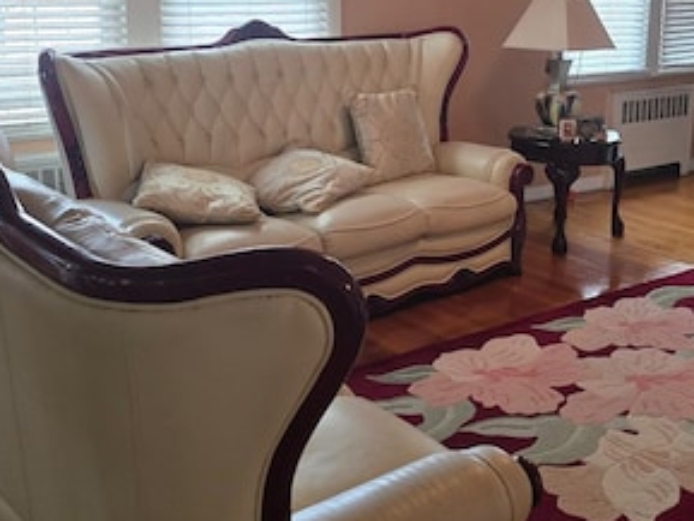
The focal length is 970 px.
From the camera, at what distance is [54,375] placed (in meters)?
1.44

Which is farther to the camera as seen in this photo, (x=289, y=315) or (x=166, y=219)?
(x=166, y=219)

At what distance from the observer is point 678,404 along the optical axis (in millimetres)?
3155

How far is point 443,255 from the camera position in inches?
159

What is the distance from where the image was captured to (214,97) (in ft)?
12.9

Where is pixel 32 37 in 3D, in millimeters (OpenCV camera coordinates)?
(-1216, -879, 3901)

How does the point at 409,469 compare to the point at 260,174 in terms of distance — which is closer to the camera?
the point at 409,469

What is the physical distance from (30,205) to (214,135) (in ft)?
7.02

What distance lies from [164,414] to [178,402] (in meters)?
0.03

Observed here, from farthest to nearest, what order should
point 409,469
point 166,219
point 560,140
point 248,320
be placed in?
point 560,140, point 166,219, point 409,469, point 248,320

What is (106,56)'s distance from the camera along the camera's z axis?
3.79 m

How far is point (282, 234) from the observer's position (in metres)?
3.47

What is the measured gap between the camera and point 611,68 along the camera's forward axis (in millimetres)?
5828

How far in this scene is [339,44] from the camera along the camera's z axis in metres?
4.31

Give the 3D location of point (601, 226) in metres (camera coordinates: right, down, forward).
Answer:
(1.39, -0.18, 5.19)

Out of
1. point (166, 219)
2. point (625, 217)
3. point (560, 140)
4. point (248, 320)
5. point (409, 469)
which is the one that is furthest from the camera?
point (625, 217)

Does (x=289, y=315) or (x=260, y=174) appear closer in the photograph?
(x=289, y=315)

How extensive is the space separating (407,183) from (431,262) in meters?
0.39

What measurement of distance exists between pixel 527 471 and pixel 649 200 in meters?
4.32

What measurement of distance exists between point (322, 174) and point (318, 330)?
2.53 metres

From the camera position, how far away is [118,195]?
3.68 metres

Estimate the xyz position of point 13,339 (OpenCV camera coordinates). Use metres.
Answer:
(-0.49, 0.11, 1.53)

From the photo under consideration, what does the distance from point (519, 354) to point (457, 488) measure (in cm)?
195
